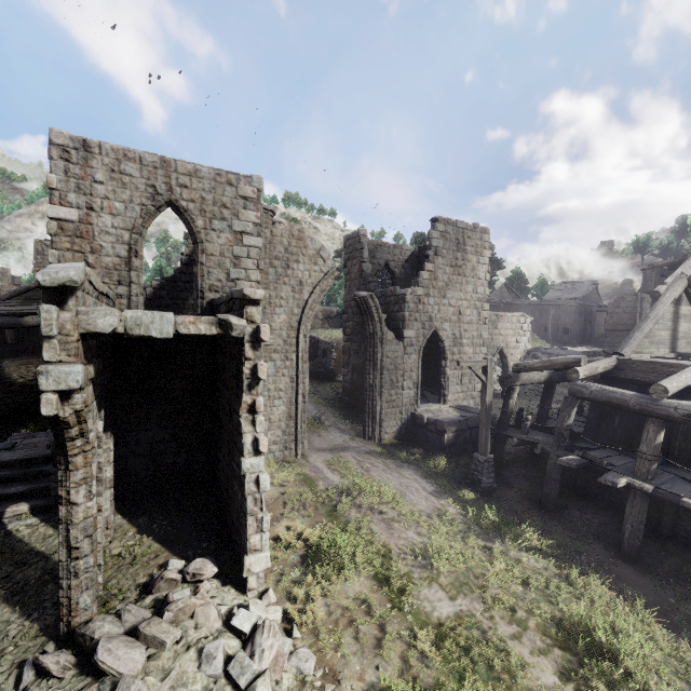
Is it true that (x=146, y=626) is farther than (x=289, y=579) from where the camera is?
No

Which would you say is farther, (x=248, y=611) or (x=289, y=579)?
(x=289, y=579)

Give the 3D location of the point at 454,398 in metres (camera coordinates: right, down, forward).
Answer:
(5.81, 2.86, 18.48)

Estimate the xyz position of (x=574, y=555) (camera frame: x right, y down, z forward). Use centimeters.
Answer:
(629, 576, 947)

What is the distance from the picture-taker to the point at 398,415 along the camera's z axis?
658 inches

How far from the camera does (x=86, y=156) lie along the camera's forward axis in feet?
33.0

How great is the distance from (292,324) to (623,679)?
12.4 m

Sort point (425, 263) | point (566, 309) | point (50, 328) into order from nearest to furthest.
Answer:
point (50, 328) < point (425, 263) < point (566, 309)

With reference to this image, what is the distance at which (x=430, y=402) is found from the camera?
1892 cm

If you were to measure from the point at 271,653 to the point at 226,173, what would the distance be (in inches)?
512

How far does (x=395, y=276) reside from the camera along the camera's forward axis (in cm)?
2316

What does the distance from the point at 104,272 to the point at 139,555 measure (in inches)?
310

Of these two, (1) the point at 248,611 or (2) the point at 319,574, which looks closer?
(1) the point at 248,611

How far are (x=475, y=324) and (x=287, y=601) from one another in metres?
15.9

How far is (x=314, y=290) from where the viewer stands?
547 inches

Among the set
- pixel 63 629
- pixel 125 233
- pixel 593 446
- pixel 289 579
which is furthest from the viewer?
pixel 593 446

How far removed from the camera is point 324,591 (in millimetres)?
7672

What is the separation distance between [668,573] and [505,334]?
14987mm

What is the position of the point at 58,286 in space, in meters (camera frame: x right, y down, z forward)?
(-4.22, -0.87, 5.08)

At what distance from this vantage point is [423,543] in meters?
8.93

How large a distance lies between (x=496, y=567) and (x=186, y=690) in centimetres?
705

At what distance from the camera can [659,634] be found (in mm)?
7012

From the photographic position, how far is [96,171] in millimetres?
10172
